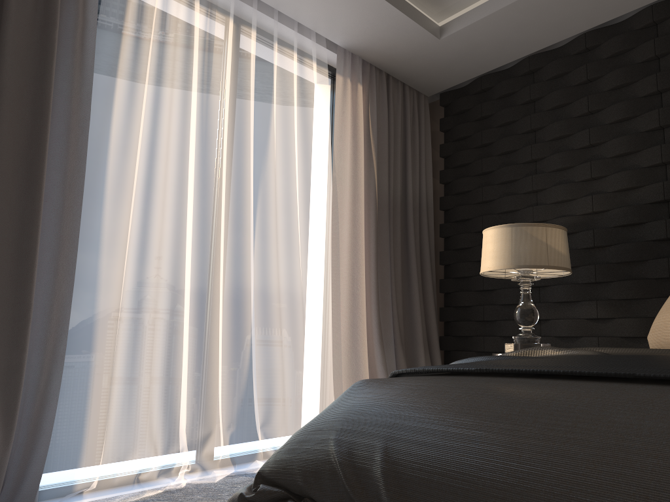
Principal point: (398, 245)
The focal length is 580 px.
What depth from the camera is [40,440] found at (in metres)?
2.08

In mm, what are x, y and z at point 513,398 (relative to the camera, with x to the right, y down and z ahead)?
(212, 282, 1061)

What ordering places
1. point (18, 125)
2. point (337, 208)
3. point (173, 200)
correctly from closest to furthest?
point (18, 125), point (173, 200), point (337, 208)

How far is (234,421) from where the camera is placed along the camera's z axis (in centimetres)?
286

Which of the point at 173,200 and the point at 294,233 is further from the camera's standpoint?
the point at 294,233

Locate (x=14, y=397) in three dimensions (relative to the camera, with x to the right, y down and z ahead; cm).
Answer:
(-129, 51, 194)

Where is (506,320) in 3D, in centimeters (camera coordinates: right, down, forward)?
(67, 47, 360)

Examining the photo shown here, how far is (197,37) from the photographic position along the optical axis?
2815 mm

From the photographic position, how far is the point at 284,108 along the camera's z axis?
3291 millimetres

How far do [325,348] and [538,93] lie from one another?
2.06 meters

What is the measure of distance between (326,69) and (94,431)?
2368 mm

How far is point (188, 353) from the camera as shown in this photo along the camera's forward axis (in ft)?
8.96

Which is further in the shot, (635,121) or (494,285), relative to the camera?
(494,285)

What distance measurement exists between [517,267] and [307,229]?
1.27 metres

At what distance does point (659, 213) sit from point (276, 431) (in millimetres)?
2307

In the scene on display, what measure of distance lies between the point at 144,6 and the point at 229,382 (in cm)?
182

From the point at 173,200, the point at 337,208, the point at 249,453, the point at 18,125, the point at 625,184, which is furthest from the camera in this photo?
the point at 337,208

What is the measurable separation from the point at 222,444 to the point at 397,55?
255 centimetres

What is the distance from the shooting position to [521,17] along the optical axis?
330 cm

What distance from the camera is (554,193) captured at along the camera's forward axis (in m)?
3.46

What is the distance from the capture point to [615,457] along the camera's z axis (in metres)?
0.82

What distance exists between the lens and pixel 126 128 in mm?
2526

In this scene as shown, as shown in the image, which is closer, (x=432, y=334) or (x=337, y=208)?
(x=337, y=208)
